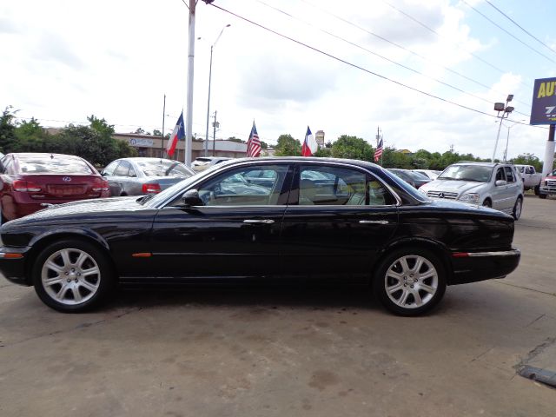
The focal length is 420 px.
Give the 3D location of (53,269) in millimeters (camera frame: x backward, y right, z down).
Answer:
(-4035, -2157, 588)

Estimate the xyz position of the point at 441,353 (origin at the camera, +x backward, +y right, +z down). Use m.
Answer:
(-3.46, 1.35, 1.19)

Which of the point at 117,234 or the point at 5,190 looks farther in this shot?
the point at 5,190

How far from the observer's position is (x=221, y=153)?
2997 inches

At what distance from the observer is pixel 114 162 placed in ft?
34.2

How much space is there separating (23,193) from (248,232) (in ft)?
15.7

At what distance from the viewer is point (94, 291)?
4047 millimetres

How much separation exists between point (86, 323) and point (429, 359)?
9.85ft

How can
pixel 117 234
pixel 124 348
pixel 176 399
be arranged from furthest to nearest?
pixel 117 234 → pixel 124 348 → pixel 176 399

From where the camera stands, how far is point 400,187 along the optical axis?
4352 mm

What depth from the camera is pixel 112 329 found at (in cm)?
372

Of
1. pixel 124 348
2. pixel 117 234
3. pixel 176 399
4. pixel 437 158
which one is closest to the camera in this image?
pixel 176 399

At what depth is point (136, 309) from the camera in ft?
13.7

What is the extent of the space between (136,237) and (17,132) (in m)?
34.3

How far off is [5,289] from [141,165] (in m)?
5.00

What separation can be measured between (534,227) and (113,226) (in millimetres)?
11342

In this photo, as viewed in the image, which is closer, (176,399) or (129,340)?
(176,399)

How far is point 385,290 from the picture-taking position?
13.7 ft

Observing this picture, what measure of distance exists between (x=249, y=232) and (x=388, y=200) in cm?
145

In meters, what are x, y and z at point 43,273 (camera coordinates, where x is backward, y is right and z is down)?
(-4.03, -2.25, 0.62)

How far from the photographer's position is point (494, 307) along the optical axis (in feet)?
15.2

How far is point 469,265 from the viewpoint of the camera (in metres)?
4.24
